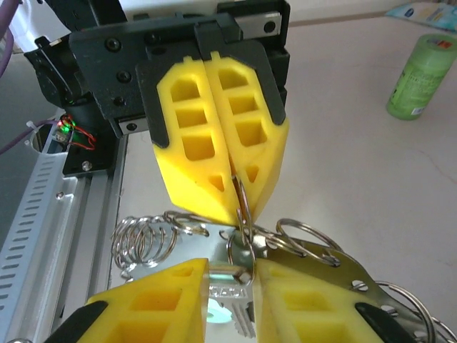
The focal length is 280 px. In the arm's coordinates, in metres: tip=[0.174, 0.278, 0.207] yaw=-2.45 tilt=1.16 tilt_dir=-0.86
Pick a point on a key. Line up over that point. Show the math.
Key: at (230, 293)
Spot straight below the gripper: (231, 279)
Error right in the picture ≈ -0.001 m
Error up in the picture ≈ -0.001 m
Picture right, in the arm's axes = (cos(yaw), sin(yaw)) = (cos(-2.45), sin(-2.45)) = (-0.770, -0.638)
Picture up, in the arm's axes = (-sin(yaw), cos(yaw)) = (0.638, -0.770)
Move = error right * picture right + error up * picture up = -0.001 * (-0.770, -0.638) + (-0.001) * (0.638, -0.770) = (0.000, 0.001) m
Goal = tip + move = (0.174, 0.278) + (0.000, 0.001) = (0.174, 0.279) m
Distance to move = sqrt(0.000^2 + 0.001^2) = 0.001 m
Lined up already (within 0.02 m)? 0.001 < 0.02, so yes
